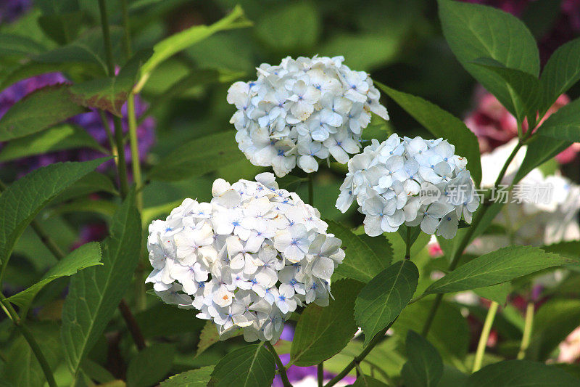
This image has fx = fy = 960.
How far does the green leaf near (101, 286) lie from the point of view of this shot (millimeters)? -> The green leaf near (101, 286) sits about 684 millimeters away.
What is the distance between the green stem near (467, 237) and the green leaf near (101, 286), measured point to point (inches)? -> About 10.5 inches.
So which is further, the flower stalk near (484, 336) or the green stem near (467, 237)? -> The flower stalk is the farther one.
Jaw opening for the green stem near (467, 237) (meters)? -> Maybe 0.006 meters.
